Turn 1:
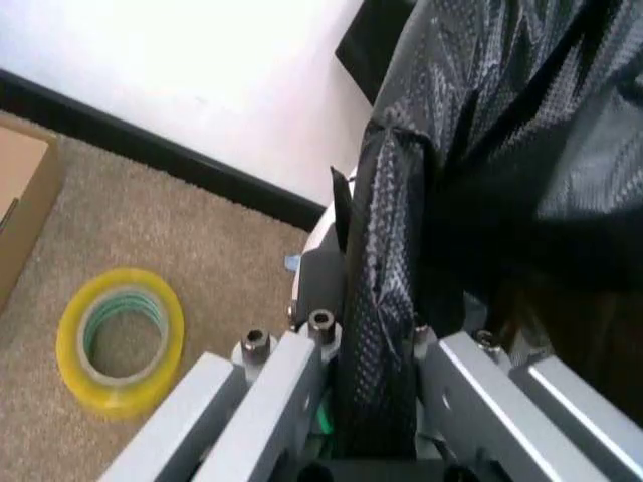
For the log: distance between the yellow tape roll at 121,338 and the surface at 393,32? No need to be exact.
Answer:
393 millimeters
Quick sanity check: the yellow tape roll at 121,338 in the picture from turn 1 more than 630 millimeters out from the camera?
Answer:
No
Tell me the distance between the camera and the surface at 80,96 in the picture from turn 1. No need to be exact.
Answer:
432 millimeters
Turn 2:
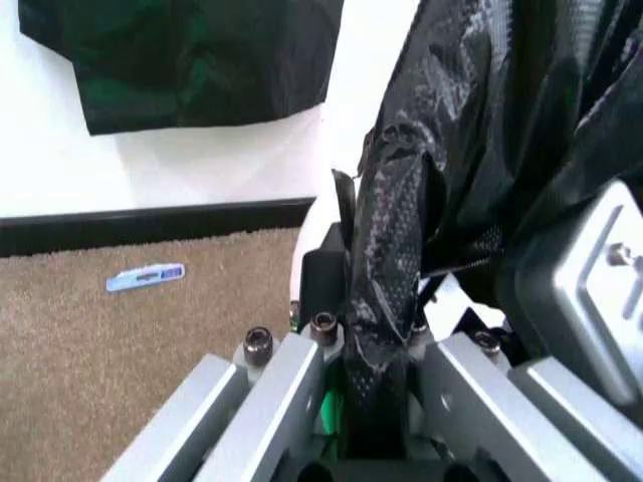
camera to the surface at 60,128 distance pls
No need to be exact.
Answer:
389 millimeters
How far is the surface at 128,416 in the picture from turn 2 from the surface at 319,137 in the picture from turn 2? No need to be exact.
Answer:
393 millimeters
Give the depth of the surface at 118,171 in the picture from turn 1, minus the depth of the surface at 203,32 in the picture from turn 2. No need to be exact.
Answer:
161 millimeters
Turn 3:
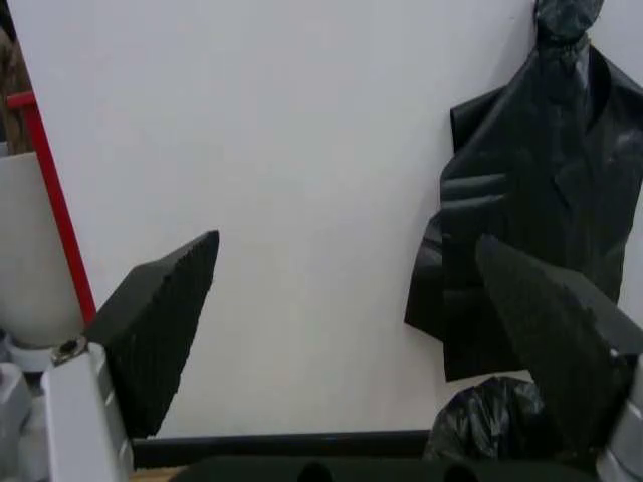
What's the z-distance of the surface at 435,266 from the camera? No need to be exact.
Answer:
459 millimeters
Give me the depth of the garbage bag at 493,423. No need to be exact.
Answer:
356 millimeters
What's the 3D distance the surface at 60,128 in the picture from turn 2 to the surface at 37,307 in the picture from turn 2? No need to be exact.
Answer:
184 millimeters
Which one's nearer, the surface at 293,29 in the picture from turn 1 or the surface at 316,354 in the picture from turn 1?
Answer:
The surface at 316,354 in the picture from turn 1
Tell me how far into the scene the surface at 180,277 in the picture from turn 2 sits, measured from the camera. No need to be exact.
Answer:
507 millimeters
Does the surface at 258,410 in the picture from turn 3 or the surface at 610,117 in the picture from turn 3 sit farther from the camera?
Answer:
The surface at 258,410 in the picture from turn 3
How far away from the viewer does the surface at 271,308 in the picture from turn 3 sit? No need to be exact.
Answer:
504 millimeters
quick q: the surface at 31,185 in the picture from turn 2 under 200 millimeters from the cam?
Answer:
No
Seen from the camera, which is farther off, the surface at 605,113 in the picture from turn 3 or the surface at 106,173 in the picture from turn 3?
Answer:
The surface at 106,173 in the picture from turn 3
